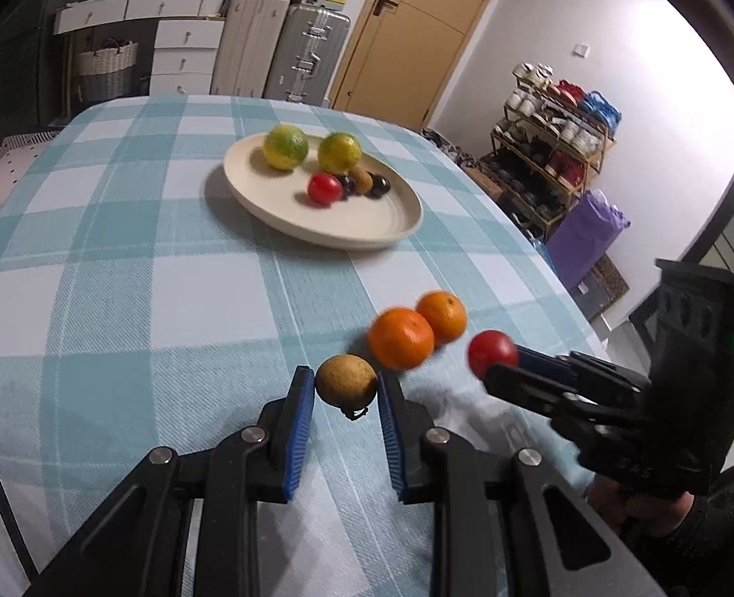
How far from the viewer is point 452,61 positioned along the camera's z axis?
2144 mm

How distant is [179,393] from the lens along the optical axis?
0.149 metres

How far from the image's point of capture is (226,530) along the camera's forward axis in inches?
1.70

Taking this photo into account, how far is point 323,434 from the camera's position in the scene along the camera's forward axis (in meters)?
0.170

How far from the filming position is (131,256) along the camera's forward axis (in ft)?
0.620

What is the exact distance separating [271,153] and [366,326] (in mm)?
222

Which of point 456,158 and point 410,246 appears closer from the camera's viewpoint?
point 410,246

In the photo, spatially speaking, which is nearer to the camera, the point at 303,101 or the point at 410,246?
the point at 410,246

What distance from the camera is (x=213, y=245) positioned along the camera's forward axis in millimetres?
230

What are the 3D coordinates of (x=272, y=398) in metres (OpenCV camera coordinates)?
(-0.056, 0.060, 0.173)

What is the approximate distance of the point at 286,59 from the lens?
1373 millimetres

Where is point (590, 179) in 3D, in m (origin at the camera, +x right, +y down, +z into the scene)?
(1.429, -0.737, 1.458)

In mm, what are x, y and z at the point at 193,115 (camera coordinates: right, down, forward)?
(-277, -300, 379)

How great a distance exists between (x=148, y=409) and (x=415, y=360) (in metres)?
0.170

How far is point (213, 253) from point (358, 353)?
0.456ft

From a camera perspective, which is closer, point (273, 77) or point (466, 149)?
point (273, 77)

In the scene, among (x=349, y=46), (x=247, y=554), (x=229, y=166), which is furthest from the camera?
(x=349, y=46)

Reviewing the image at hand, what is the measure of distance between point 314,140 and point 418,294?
0.258 m

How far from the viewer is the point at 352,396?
130mm

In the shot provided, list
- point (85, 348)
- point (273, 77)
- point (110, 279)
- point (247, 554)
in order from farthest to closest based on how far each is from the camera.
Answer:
point (273, 77), point (110, 279), point (85, 348), point (247, 554)

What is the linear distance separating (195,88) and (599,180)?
8.376 feet

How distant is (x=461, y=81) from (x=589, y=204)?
180.6 cm

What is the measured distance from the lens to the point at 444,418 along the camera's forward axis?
0.695ft
